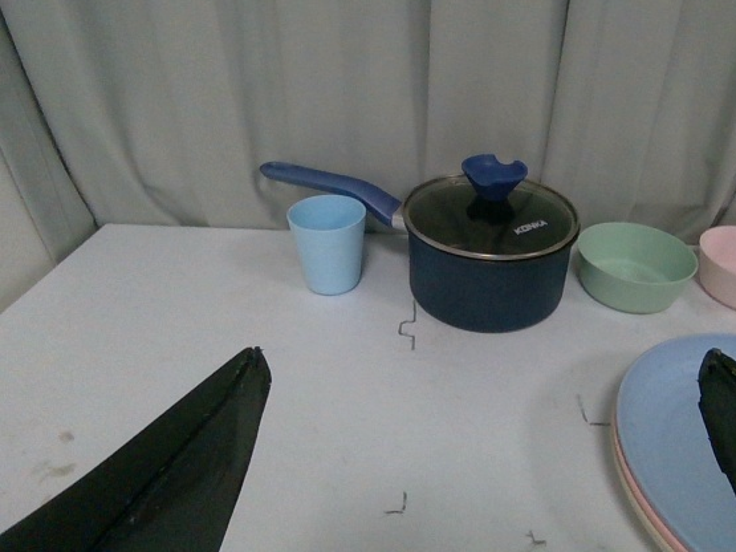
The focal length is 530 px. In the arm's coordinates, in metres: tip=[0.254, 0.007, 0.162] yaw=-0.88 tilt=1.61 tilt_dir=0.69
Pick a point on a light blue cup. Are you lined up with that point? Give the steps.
Light blue cup: at (322, 259)
Where the gripper would land if it went straight down: below the image
Gap right in the image ≈ -0.101 m
Gap up in the image ≈ 0.371 m
Image right, in the arm's axes = (cos(yaw), sin(yaw)) = (cos(-0.88), sin(-0.88)) = (0.637, -0.771)
Image up, in the arm's axes = (-sin(yaw), cos(yaw)) = (0.771, 0.637)
Move = gap right × image right + gap up × image up = -0.101 × (0.637, -0.771) + 0.371 × (0.771, 0.637) = (0.222, 0.314) m
New position = tip + move = (0.254, 0.007) + (0.222, 0.314) = (0.476, 0.321) m
Distance to move = √(0.222² + 0.314²) = 0.385 m
Lined up (within 0.02 m)? 0.385 ≥ 0.02, so no
